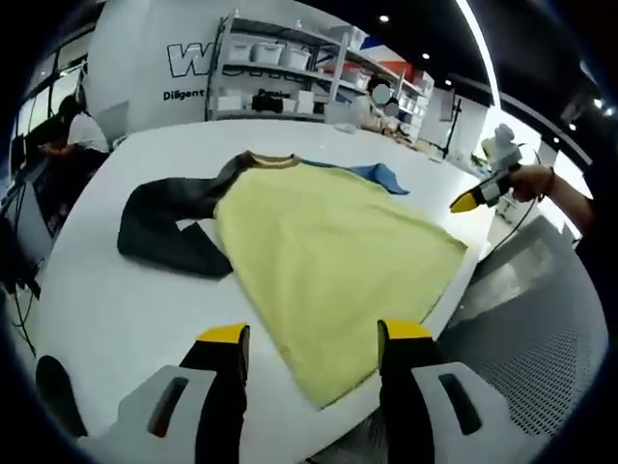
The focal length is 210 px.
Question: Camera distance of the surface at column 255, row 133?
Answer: 27.1 inches

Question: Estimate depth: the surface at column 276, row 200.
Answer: 12.1 inches

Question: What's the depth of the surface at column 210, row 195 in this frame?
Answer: 10.5 inches

